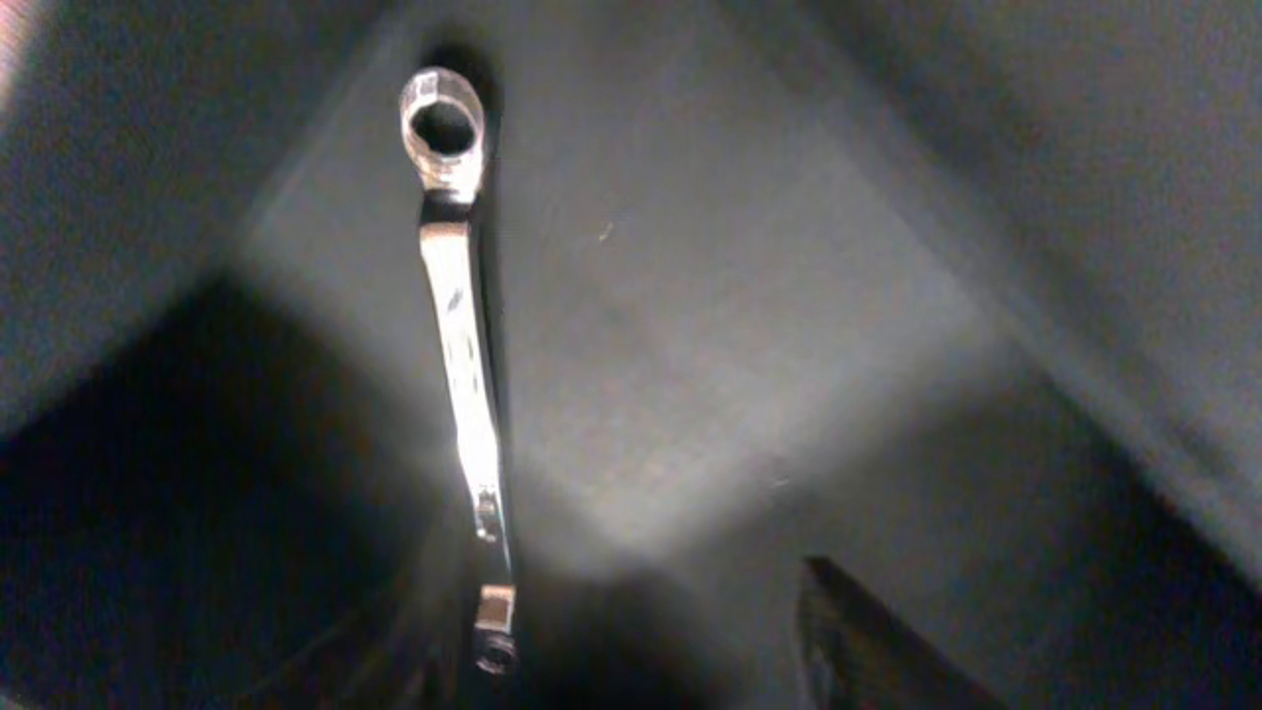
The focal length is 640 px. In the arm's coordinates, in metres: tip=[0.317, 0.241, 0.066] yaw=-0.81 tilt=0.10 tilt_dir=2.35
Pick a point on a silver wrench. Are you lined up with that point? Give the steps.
Silver wrench: at (440, 105)
Spot straight below the gripper: (656, 372)
Offset right in the picture ≈ -0.047 m
Offset up in the picture ≈ 0.063 m
Picture right, in the arm's axes = (cos(yaw), sin(yaw)) = (cos(-0.81), sin(-0.81)) = (0.689, -0.724)
Picture up, in the arm's axes = (-sin(yaw), cos(yaw)) = (0.724, 0.689)
Move = offset right × picture right + offset up × picture up = -0.047 × (0.689, -0.724) + 0.063 × (0.724, 0.689) = (0.013, 0.077) m
Target = tip + move = (0.317, 0.241) + (0.013, 0.077) = (0.330, 0.318) m
Length of the move = √(0.013² + 0.077²) = 0.078 m
Lined up (within 0.02 m)? 0.078 ≥ 0.02, so no
